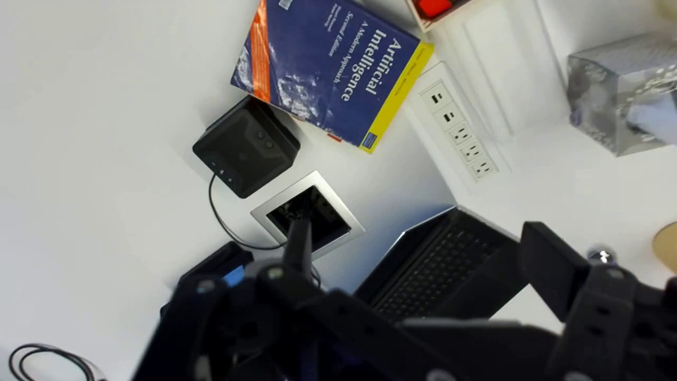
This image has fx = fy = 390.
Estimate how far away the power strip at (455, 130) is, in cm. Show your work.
Physical size ≈ 9.5 cm
Edges: (428, 148), (477, 117)
Apparent size = √((477 - 428)² + (148 - 117)²) = 58 px
Distance = focal length × physical size / apparent size = 390 × 9.5 / 58 = 63.9 cm
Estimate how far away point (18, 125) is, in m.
0.668
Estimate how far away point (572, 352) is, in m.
0.076
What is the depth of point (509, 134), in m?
0.660
